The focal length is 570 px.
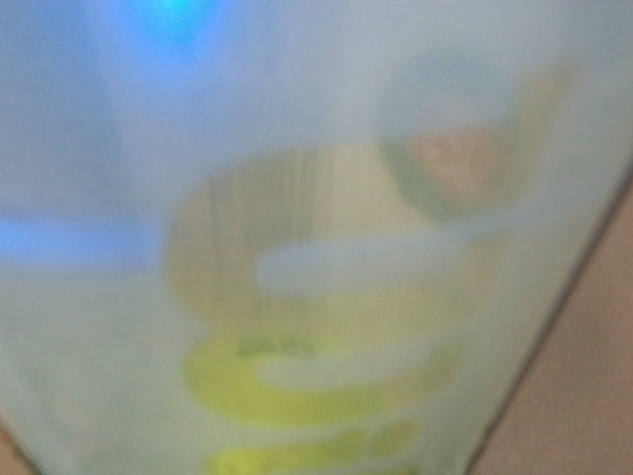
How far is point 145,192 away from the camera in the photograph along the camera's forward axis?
9.0cm

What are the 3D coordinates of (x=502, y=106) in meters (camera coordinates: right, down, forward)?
(0.043, -0.030, 0.136)

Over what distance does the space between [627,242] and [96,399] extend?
0.738 feet

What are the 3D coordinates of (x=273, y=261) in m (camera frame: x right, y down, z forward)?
(-0.007, 0.004, 0.093)

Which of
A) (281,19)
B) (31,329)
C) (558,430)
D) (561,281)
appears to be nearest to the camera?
(31,329)

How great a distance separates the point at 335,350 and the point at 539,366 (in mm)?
133

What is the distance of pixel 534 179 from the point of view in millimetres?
173

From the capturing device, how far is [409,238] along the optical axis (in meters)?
0.110

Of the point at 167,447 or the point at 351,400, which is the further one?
the point at 167,447

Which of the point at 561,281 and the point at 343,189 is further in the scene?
the point at 561,281

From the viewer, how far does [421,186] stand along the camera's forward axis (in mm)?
115

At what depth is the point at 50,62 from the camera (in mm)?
96

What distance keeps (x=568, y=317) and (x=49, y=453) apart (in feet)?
0.613

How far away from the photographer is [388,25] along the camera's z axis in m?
0.114

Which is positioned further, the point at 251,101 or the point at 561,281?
the point at 561,281

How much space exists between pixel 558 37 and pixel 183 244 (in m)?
0.101

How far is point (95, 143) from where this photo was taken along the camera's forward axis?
9.3 cm

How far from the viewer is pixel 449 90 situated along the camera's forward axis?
0.121 meters

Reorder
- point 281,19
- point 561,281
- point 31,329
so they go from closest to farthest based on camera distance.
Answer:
point 31,329, point 281,19, point 561,281

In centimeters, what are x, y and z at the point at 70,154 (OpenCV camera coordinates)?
(-4.0, -1.3, 9.1)

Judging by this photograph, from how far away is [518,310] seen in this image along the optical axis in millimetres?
203

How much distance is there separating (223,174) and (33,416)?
5.5cm
